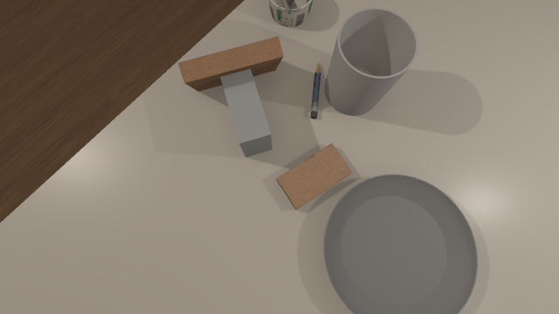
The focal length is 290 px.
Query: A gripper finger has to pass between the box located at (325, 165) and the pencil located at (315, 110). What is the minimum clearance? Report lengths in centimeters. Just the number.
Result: 4.9
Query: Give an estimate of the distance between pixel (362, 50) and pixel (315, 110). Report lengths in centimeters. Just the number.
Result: 11.6
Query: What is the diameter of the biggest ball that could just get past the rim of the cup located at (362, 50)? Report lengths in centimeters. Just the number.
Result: 9.4
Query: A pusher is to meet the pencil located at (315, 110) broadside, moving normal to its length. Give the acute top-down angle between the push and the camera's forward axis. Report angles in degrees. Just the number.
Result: 84
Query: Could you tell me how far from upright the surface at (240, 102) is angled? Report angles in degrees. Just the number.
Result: 90
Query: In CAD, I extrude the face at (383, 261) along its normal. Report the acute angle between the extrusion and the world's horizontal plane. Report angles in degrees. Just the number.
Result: 90
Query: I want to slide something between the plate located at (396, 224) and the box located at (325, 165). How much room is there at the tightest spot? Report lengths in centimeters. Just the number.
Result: 2.1
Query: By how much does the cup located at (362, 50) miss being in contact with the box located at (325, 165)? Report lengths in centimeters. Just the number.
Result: 5.8
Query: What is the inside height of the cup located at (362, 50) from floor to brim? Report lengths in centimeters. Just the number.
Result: 12.8
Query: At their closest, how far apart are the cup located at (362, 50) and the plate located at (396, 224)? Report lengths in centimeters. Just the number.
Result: 10.4
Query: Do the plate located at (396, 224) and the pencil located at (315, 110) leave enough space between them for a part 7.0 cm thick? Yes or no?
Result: Yes
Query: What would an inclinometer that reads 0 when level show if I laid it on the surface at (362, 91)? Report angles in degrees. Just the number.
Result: 89
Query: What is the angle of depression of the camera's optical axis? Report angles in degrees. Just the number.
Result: 77
